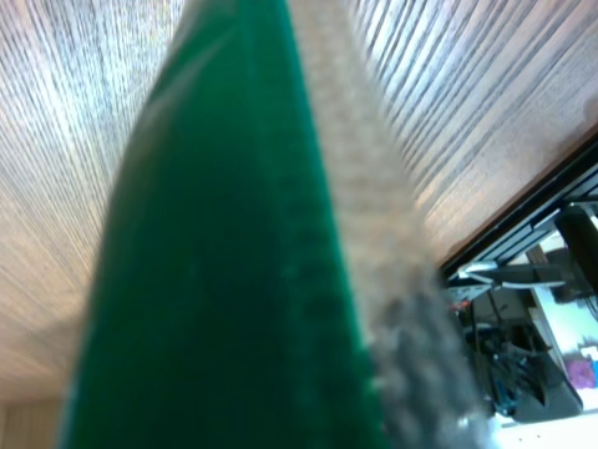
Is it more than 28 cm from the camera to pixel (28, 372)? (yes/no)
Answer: yes
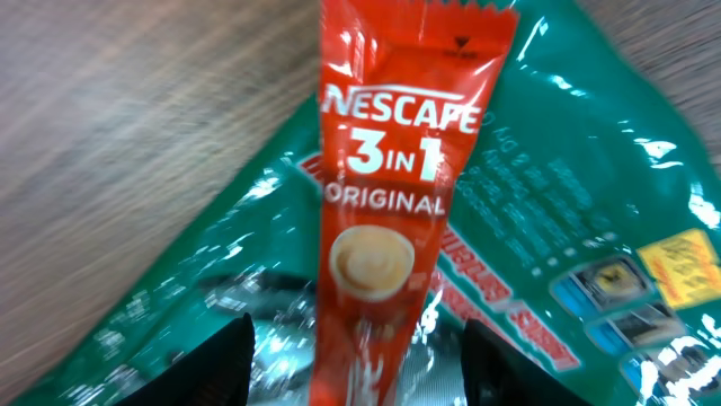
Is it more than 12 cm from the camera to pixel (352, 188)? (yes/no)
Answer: no
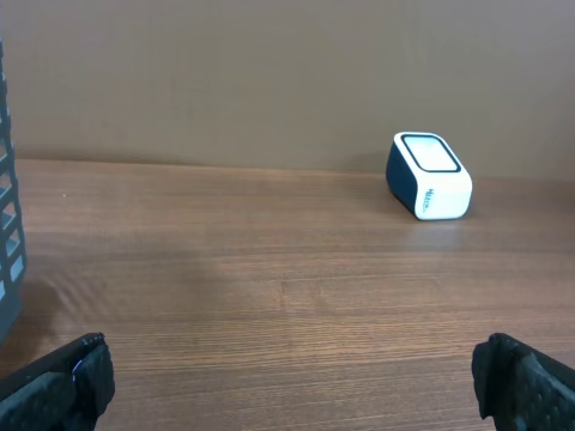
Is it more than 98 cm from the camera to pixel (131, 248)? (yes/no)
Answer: no
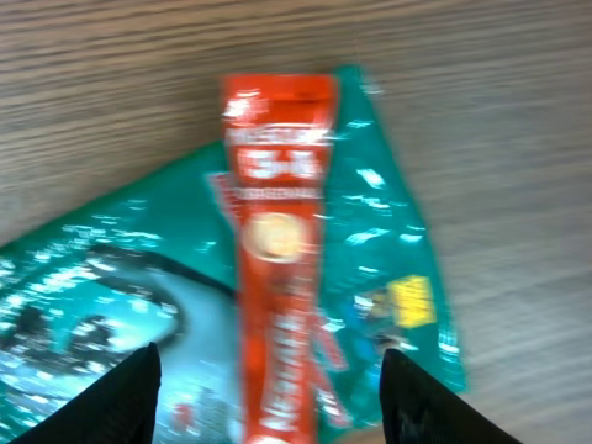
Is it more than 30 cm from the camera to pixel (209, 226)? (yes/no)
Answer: no
